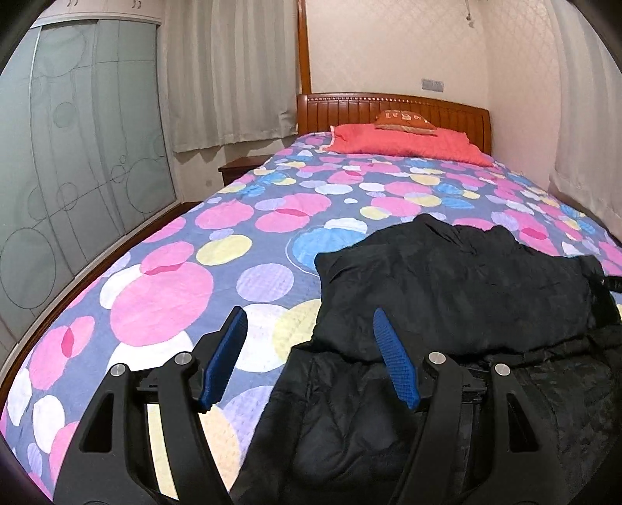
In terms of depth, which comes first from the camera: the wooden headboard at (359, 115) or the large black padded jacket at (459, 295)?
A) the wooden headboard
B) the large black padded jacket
B) the large black padded jacket
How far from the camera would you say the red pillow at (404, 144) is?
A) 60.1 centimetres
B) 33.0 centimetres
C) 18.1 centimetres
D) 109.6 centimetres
D) 109.6 centimetres
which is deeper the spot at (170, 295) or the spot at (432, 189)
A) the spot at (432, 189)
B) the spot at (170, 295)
A) the spot at (432, 189)
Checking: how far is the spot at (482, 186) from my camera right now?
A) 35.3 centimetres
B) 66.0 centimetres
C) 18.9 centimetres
B) 66.0 centimetres
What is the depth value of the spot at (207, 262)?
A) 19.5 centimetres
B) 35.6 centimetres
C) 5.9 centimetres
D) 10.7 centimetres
B) 35.6 centimetres
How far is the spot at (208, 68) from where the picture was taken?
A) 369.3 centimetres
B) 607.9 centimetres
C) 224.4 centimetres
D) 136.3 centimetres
D) 136.3 centimetres
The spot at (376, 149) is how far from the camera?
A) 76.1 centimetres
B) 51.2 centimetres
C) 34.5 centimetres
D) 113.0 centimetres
D) 113.0 centimetres
